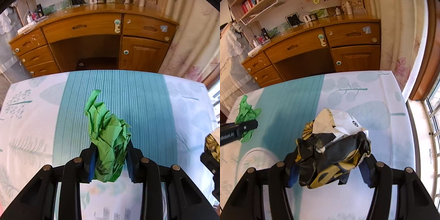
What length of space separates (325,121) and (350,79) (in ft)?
0.557

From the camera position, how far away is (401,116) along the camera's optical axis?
0.159 metres

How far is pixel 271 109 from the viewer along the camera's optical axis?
0.249 m

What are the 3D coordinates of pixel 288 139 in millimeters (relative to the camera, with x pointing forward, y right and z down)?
(189, -82, 58)

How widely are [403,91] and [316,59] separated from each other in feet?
1.979

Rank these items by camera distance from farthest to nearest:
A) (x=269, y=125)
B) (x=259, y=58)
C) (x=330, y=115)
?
(x=259, y=58) > (x=269, y=125) > (x=330, y=115)

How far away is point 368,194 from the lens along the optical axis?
0.108 m

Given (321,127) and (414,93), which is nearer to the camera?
(321,127)

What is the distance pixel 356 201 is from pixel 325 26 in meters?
0.733

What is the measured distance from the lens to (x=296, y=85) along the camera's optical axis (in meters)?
0.273

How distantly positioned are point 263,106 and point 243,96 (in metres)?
0.098

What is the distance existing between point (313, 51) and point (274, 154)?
675 millimetres

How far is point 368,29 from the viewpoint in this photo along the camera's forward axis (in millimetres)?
459

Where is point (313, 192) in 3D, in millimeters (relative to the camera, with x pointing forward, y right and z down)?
(127, -27, 129)

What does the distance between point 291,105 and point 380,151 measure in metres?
0.207

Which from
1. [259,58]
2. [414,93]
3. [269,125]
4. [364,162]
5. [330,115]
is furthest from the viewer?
[259,58]

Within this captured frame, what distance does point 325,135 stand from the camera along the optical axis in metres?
0.083

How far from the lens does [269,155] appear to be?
18.0 centimetres

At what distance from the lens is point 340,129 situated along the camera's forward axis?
0.087 meters

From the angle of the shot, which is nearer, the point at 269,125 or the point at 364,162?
the point at 364,162

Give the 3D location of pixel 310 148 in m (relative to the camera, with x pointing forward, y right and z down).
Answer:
(0.079, -0.016, 0.030)

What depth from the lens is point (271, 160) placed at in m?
0.172
